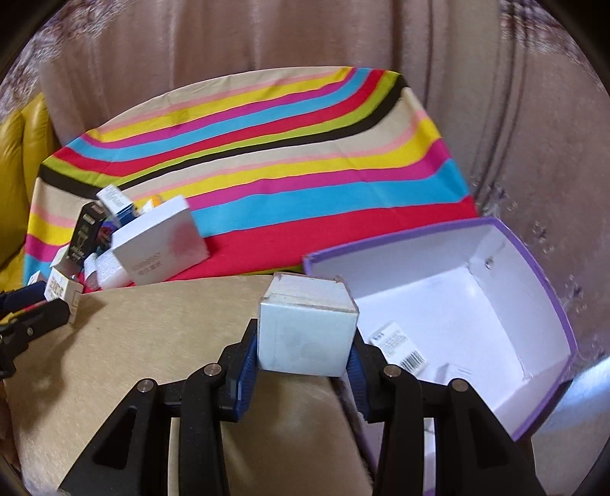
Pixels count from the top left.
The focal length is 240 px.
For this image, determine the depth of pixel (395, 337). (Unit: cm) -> 23.8 cm
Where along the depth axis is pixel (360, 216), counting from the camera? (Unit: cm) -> 27.1 cm
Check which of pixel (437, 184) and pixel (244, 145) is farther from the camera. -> pixel (244, 145)
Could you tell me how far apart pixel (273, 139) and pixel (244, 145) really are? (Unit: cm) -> 6.2 cm
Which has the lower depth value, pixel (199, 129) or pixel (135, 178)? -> pixel (135, 178)
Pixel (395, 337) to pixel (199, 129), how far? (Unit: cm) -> 63.9 cm
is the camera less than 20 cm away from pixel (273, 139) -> no
